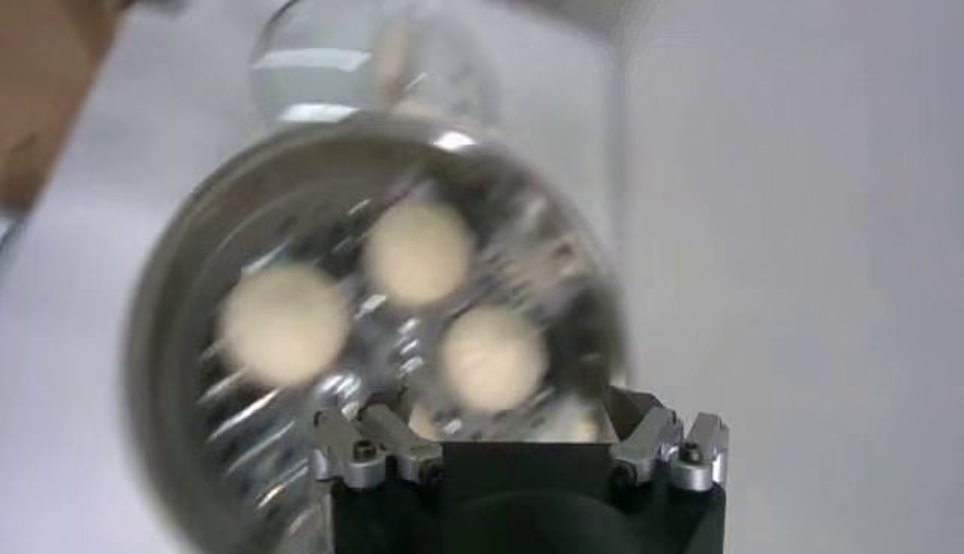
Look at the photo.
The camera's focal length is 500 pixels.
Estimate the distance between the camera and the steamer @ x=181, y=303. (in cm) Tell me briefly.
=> The depth is 29.9 centimeters.
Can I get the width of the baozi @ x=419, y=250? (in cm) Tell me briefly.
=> Close to 7.8 centimeters.
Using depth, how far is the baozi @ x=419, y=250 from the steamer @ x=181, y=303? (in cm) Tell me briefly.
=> They're about 15.3 centimeters apart.
